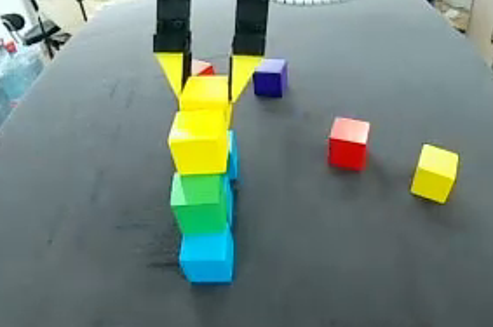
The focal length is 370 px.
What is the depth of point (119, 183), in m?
0.315
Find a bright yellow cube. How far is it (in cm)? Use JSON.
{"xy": [206, 91], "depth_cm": 23.4}
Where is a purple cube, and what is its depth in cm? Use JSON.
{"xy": [272, 73], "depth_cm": 35.6}
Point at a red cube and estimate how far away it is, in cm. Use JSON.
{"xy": [349, 134], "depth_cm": 29.1}
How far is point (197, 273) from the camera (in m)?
0.238
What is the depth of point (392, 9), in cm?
53.5
